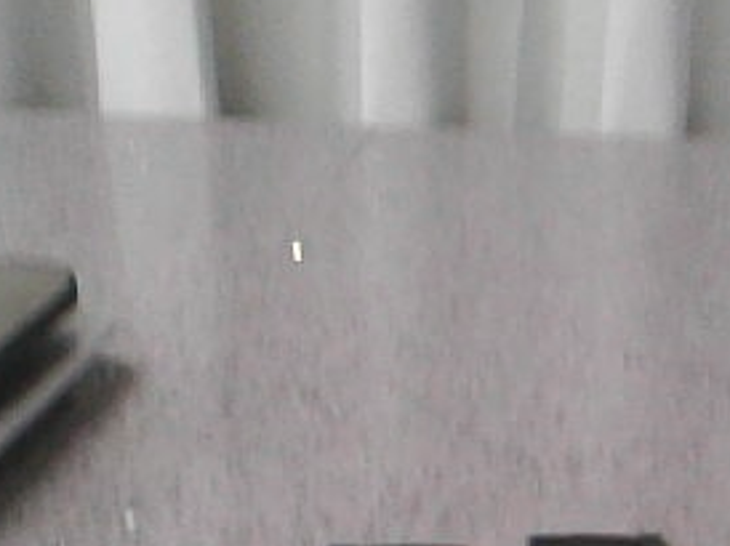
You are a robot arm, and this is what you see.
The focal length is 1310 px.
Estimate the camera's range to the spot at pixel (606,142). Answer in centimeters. It's roughly 67.9 cm from the lens.
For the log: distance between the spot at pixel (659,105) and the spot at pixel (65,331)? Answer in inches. My estimate is 15.6 in.
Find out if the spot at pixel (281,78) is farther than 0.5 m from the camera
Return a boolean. true
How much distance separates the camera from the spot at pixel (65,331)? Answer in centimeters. Close to 39.6 cm.
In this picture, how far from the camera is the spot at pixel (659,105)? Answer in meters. About 0.690 m from the camera.
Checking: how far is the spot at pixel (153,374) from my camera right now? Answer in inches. Maybe 16.8 in.
